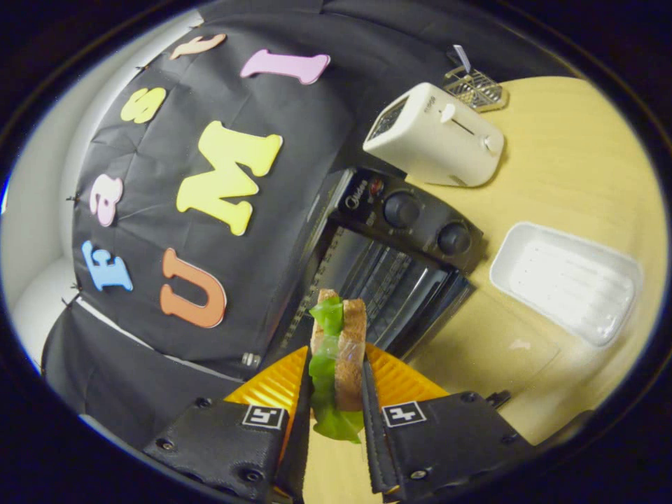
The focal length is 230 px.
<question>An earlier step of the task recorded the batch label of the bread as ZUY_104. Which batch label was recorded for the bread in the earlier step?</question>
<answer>The recorded batch label of the bread was ZUY_104.</answer>
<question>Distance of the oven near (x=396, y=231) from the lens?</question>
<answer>19.5 centimetres</answer>
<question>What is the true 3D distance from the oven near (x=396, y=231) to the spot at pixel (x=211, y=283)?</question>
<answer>72.4 centimetres</answer>
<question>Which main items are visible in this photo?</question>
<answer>Toaster, toaster oven, white tray, sandwich, gripper, coloured letters</answer>
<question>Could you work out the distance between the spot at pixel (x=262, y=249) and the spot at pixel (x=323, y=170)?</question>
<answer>32.4 centimetres</answer>
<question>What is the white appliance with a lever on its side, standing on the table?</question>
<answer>A toaster</answer>
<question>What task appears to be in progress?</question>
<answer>Handling a sandwich with a gripper</answer>
